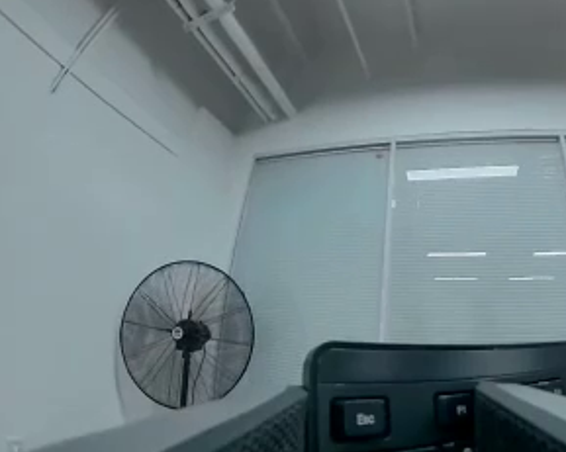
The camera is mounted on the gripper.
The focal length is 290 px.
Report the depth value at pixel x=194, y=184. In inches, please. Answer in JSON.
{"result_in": 58.1}
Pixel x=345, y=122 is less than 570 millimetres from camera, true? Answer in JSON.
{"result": false}
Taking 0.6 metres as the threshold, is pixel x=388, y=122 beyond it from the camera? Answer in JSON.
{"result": true}
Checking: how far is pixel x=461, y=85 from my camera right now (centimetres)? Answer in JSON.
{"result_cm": 113.4}
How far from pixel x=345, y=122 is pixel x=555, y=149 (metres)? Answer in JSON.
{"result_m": 0.954}
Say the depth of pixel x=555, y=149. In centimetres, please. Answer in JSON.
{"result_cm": 81.9}
